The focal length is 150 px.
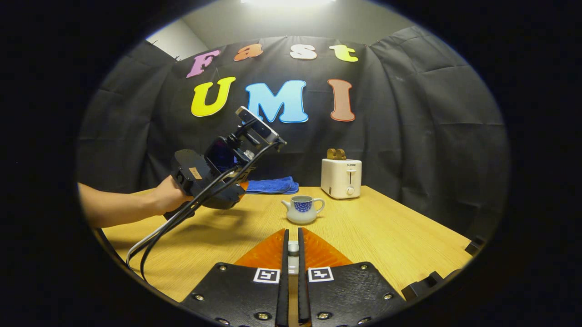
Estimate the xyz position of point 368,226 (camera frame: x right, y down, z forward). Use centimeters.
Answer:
(18.7, 16.7, 29.4)

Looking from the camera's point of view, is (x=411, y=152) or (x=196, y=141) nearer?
(x=411, y=152)

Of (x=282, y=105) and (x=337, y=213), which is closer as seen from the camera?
(x=337, y=213)

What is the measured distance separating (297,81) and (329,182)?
659mm

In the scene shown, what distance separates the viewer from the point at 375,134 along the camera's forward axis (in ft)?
2.350

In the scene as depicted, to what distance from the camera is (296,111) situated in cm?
71.5

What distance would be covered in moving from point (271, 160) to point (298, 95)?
0.437 m

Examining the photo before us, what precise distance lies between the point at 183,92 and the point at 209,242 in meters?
1.076

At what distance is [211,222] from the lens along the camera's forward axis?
0.319m

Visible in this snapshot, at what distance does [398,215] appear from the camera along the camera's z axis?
31.8 centimetres

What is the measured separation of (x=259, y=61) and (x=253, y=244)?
42.80 inches

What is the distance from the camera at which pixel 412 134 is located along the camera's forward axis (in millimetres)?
541

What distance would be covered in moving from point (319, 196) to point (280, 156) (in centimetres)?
31.1

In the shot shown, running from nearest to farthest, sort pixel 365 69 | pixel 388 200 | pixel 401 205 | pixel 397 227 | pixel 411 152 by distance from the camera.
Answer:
pixel 397 227
pixel 401 205
pixel 388 200
pixel 411 152
pixel 365 69

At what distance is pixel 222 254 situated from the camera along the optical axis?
19.6 cm

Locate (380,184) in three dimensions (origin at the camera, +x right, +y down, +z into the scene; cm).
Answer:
(49.9, 11.0, 70.1)

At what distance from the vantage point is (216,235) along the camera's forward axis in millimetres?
259

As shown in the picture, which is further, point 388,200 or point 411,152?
point 411,152

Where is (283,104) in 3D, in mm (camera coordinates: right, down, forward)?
(-46, -378, 712)

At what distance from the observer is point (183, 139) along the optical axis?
0.701 metres

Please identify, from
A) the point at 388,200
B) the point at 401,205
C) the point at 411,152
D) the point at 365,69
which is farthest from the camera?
the point at 365,69

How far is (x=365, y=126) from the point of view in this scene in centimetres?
73.5

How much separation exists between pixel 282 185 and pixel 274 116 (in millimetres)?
400
